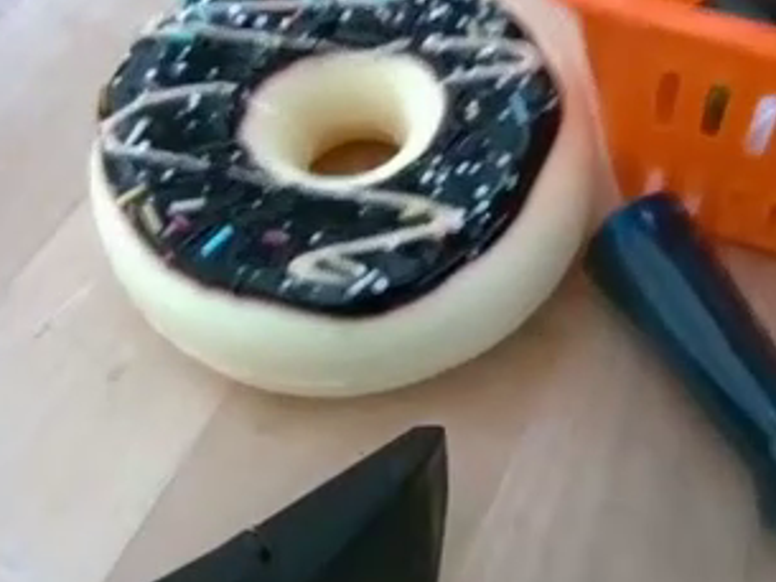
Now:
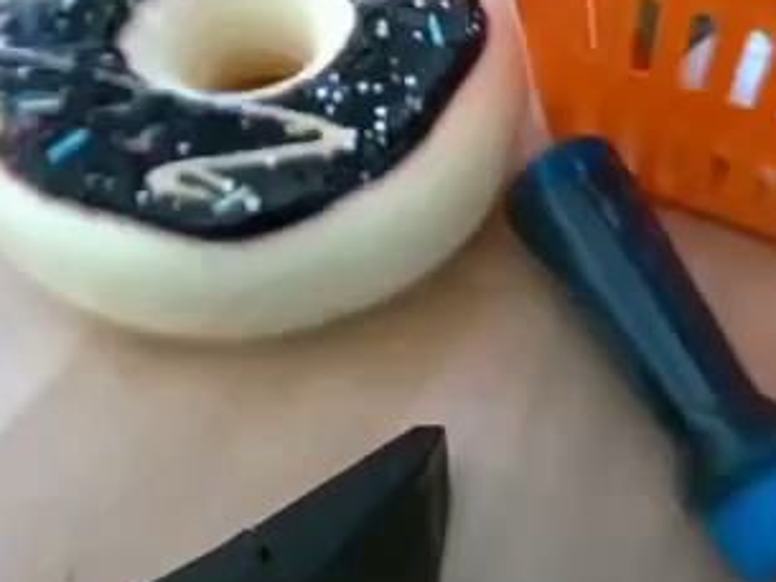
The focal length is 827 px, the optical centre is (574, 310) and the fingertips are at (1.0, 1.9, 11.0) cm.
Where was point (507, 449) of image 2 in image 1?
[601, 476]
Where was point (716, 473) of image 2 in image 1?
out of view
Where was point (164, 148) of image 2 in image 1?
[299, 238]
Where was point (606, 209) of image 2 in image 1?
[675, 260]
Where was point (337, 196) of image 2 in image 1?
[450, 272]
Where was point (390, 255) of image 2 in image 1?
[493, 316]
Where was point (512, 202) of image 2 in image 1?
[591, 255]
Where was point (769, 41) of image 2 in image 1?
out of view
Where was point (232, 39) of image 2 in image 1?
[332, 115]
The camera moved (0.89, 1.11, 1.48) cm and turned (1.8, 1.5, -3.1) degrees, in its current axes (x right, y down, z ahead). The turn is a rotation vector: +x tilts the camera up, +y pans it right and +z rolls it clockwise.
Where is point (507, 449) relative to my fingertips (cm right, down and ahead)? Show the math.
In image 1: (601, 476)
Lens distortion: small
Corrected for the turn = (601, 476) rotated by (-1.8, -1.5, 3.1) degrees = (570, 504)
Disparity in x = 570 - 507 = 63 px
Pixels from centre = 570 - 574 = -4 px
Depth = (focal length * move right - pixels from centre * move ahead) / disparity = (827 * 0.89 - (-4) * 1.48) / 63 = (736.03 - (-5.92)) / 63 = 741.95 / 63 = 11.8 cm
Right of the camera = (x - centre x) * depth / focal length = (507 - 574) * 11.8 / 827 = -1.0 cm
Down from the camera = (y - centre y) * depth / focal length = (449 - 310) * 11.8 / 827 = 2.0 cm
From the fingertips = (right, down, depth) - fingertips = (-1.0, 2.0, 11.8) - (1.0, 1.9, 11.0) = (-2.0, 0.1, 0.8) cm
Is that point where the fingertips would close? maybe
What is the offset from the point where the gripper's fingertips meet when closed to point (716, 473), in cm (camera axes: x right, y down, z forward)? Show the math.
In image 1: out of view, so can't triangulate
Estimated depth ~ 10.2 cm
Right of the camera = (x - centre x) * depth / focal length = (716 - 574) * 10.2 / 827 = 1.8 cm
Down from the camera = (y - centre y) * depth / focal length = (473 - 310) * 10.2 / 827 = 2.0 cm
From the fingertips = (right, down, depth) - fingertips = (1.8, 2.0, 10.2) - (1.0, 1.9, 11.0) = (0.8, 0.1, -0.8) cm
Is that point where the fingertips would close? yes
